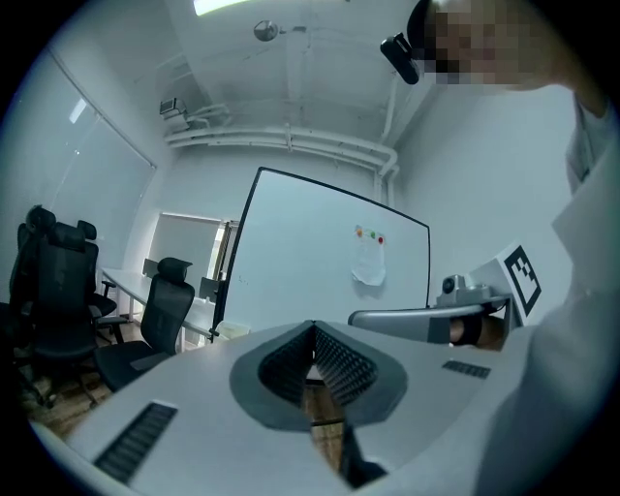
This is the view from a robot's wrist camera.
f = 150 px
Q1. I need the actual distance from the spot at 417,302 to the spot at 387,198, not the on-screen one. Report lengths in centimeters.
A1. 143.1

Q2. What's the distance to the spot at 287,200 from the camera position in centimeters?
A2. 66.2

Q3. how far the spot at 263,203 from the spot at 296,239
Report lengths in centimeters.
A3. 22.6

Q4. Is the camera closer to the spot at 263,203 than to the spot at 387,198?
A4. yes

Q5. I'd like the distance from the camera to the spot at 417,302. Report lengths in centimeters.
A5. 76.9

